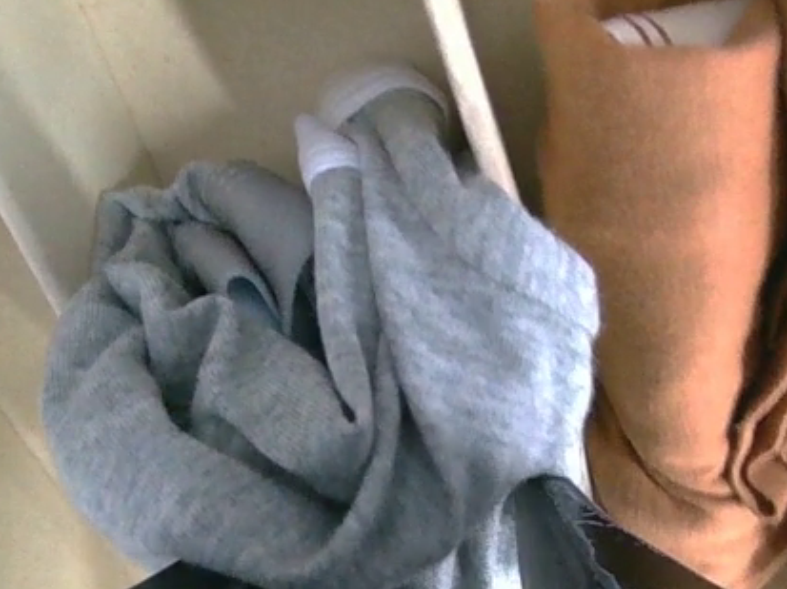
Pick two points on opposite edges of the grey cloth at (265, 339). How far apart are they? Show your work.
Real size ≈ 6.9 cm
Endpoints: (89, 280), (573, 443)
Apparent size = √((573 - 89)² + (443 - 280)²) = 511 px
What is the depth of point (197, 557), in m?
0.09
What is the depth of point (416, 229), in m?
0.10
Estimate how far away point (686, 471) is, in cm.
12.4
